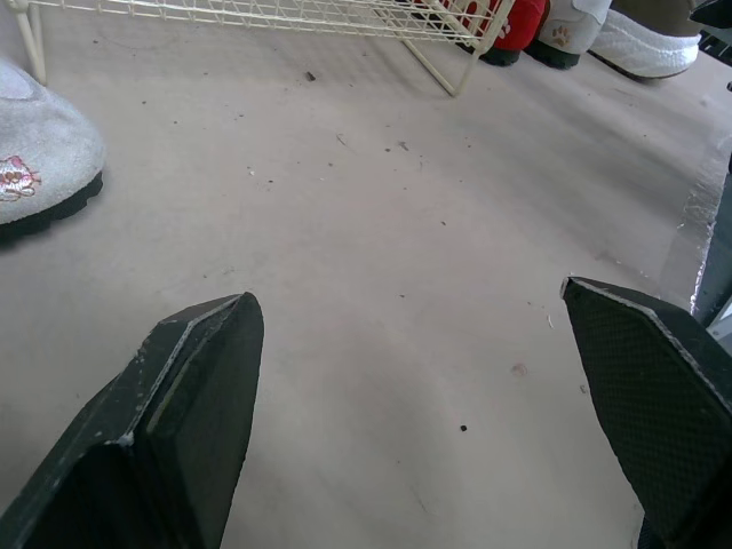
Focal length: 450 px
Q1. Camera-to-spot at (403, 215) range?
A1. Roughly 199 mm

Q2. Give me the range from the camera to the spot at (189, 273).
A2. Roughly 145 mm

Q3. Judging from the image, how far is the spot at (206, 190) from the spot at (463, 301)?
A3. Roughly 107 mm

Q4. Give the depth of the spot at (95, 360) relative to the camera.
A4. Roughly 117 mm

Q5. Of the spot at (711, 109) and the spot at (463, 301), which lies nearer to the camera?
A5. The spot at (463, 301)

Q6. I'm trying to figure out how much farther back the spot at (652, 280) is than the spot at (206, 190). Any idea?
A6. Roughly 50 mm

